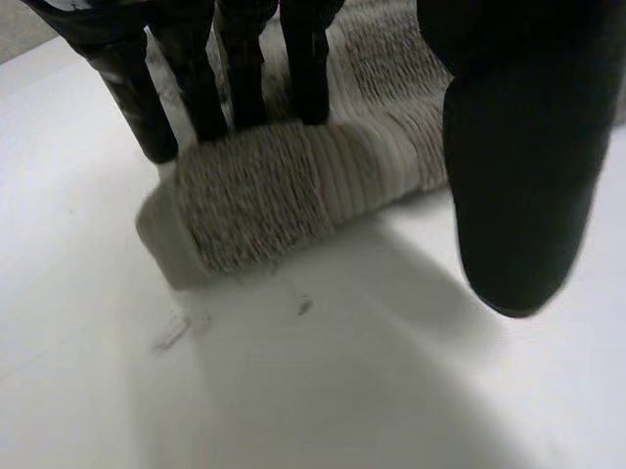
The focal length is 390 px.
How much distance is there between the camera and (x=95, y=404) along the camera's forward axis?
0.456 feet

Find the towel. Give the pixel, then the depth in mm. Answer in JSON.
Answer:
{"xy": [265, 191], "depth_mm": 141}

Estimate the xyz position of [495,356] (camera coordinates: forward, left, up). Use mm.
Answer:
(114, -54, -36)

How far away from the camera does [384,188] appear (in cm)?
14.4

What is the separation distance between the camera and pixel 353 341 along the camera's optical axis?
128 mm

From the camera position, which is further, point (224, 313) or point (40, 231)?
point (40, 231)

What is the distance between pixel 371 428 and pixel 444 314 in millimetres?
43

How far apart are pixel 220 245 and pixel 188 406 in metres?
0.06

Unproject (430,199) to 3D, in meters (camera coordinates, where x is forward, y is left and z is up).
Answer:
(0.153, -0.047, 0.015)

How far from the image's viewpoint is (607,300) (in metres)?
0.12

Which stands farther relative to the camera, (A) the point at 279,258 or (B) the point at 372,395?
(A) the point at 279,258

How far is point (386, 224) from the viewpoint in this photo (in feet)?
0.50

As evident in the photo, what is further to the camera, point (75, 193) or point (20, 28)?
point (20, 28)

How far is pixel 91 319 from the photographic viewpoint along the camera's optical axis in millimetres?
167

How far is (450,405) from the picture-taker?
0.356ft

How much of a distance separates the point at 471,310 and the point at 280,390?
0.07 metres

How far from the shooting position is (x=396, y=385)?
0.12 m
